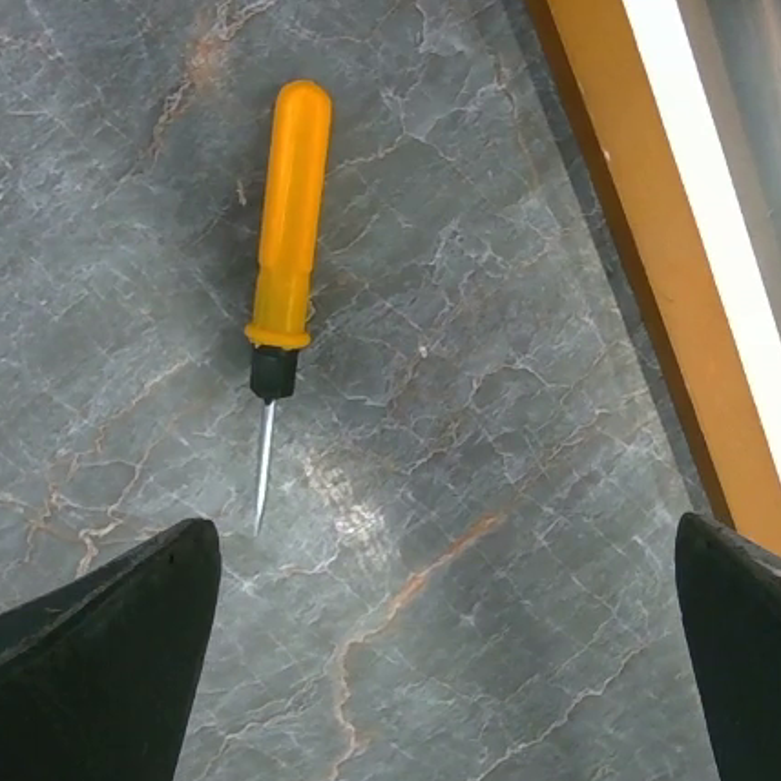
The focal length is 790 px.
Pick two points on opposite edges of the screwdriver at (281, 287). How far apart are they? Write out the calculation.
Real size ≈ 14.1 cm
Edge pixels: (257, 535), (302, 81)
Size in pixels = √((302 - 257)² + (535 - 81)²) = 456 px
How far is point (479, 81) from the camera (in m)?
0.232
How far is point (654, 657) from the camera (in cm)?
30.3
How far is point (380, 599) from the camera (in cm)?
27.8
